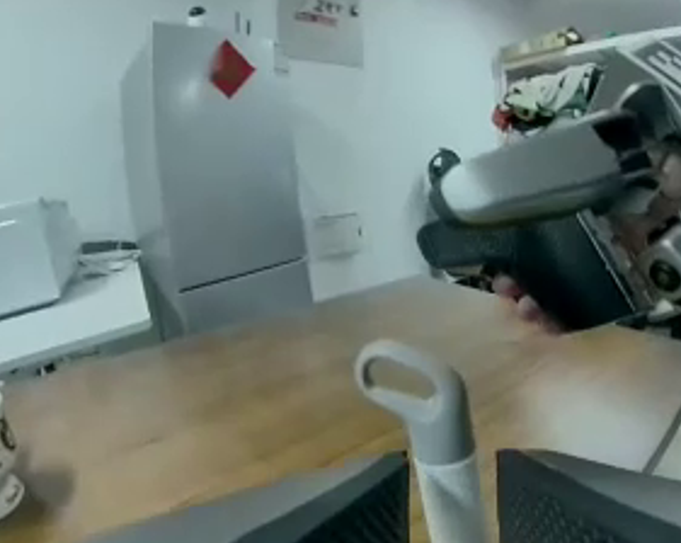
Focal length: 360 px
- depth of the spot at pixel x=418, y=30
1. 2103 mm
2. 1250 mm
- 1
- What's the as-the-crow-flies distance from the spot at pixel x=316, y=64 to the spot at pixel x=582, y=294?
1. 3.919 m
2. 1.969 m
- 2
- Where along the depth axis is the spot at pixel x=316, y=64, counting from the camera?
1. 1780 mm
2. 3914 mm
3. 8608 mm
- 1
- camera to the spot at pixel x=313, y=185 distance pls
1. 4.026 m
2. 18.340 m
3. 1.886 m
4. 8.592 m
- 3
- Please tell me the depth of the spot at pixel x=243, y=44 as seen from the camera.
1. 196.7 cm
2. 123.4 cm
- 2
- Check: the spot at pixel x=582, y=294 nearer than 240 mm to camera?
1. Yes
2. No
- 1
